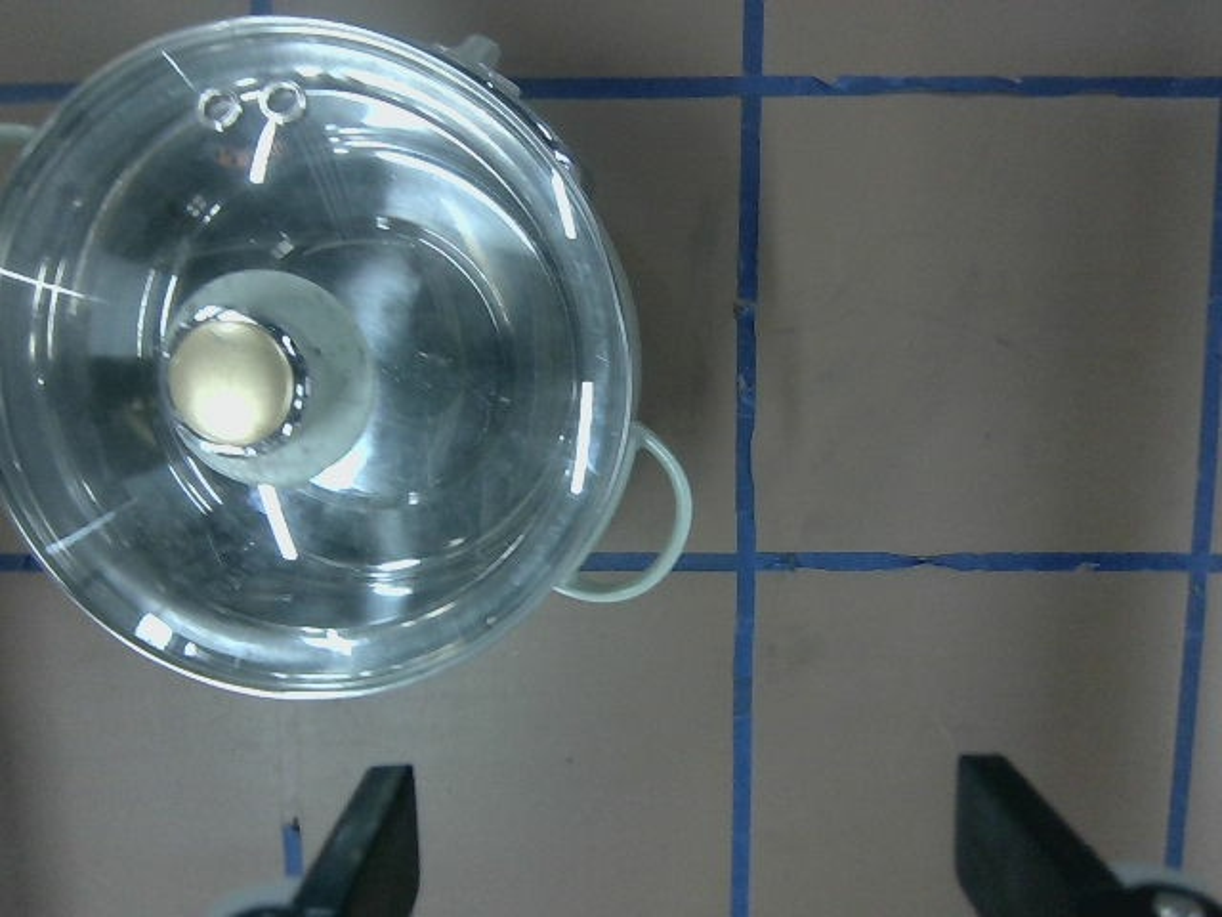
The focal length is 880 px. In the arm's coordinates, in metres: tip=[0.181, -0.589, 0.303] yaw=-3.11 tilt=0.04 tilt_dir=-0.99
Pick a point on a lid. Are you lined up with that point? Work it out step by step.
Lid: at (319, 352)
Where the gripper would land: (658, 582)
Offset right in the image ≈ -0.107 m
Offset up in the image ≈ 0.086 m
Image right, in the arm's axes = (cos(yaw), sin(yaw)) = (cos(-3.11), sin(-3.11)) = (-1.000, -0.032)
Image up, in the arm's axes = (-sin(yaw), cos(yaw)) = (0.032, -1.000)
Move = offset right · image right + offset up · image up = -0.107 · (-1.000, -0.032) + 0.086 · (0.032, -1.000) = (0.110, -0.083) m
New position = tip + move = (0.181, -0.589) + (0.110, -0.083) = (0.291, -0.672) m
Distance to move = √(0.110² + (-0.083)²) = 0.138 m
Lined up (within 0.02 m)? 0.138 ≥ 0.02, so no
